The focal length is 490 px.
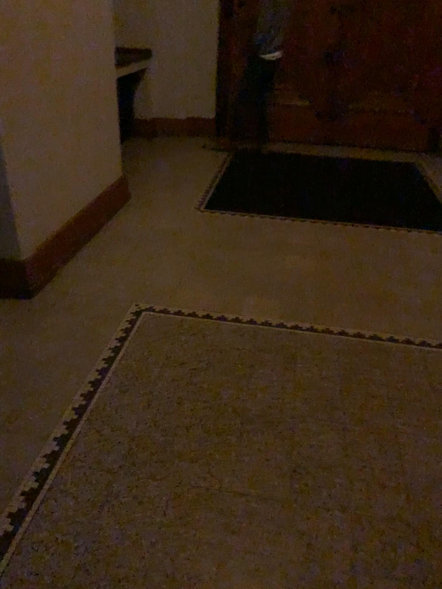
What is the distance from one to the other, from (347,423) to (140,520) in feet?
2.92

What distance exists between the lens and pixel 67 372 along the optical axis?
7.02 feet

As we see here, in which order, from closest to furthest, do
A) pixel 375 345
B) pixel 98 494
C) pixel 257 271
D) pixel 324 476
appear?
pixel 98 494 < pixel 324 476 < pixel 375 345 < pixel 257 271

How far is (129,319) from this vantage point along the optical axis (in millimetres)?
2523

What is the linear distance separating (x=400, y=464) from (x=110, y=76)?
318 centimetres

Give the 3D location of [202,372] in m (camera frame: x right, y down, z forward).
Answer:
(-0.08, 0.38, 2.19)

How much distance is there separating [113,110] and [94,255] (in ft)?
4.13

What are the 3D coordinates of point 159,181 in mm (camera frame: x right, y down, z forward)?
(-565, -982, 4492)

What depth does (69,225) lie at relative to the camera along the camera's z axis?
10.1ft

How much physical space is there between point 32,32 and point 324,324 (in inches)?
82.6

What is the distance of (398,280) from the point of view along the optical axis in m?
3.03

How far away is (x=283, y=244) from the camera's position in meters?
3.45

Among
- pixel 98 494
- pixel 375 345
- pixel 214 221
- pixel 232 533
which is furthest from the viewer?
pixel 214 221

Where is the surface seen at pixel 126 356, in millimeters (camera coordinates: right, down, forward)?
(-435, 319, 2266)

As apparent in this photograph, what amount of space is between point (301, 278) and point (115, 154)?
184 cm

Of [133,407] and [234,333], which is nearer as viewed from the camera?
[133,407]

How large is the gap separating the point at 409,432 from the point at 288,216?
228 cm

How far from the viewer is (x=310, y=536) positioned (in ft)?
5.01

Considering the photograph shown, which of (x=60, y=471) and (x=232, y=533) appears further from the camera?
(x=60, y=471)

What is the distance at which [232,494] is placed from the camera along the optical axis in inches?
64.8

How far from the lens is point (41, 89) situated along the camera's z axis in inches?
102

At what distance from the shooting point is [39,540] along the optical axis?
1.47 m

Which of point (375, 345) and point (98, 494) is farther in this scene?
point (375, 345)
